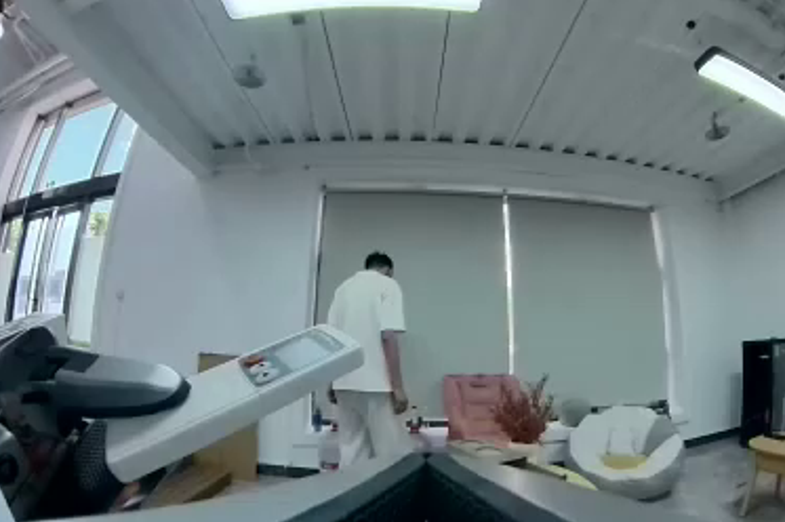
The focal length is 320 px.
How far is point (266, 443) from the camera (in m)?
2.351
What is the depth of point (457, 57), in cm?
178.1
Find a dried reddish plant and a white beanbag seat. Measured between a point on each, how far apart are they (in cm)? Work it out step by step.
Dried reddish plant: pixel (522, 415), depth ≈ 89.9 cm
White beanbag seat: pixel (630, 449), depth ≈ 214.7 cm
Gap in the image plane ≈ 154.5 cm
Depth gap = 214.7 − 89.9 = 124.8 cm
Total distance = √(gap in the image plane² + depth gap²) = √(154.5² + 124.8²) = 198.6 cm
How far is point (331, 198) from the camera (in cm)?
292.6
